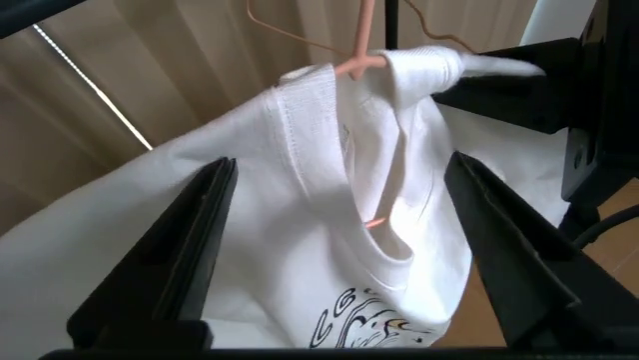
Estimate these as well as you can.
Camera distance of the point at (x=105, y=26)? A rough figure will do.
Answer:
52 centimeters.
Is distance camera to the point at (x=479, y=323) smaller than 190 centimeters? Yes or no?
Answer:
Yes.
nearer the camera? the point at (x=445, y=29) or the point at (x=110, y=28)
Answer:
The point at (x=110, y=28).
If I'm looking through this camera, how far away is the point at (x=470, y=315)? A rough figure will do.
Answer:
112 centimeters.
Can you tell how far the point at (x=473, y=322) is from the camera? A rough figure will do.
Answer:
111 centimeters.
What's the camera depth reading for the point at (x=486, y=319)? A rough figure will do.
Answer:
111 centimeters.
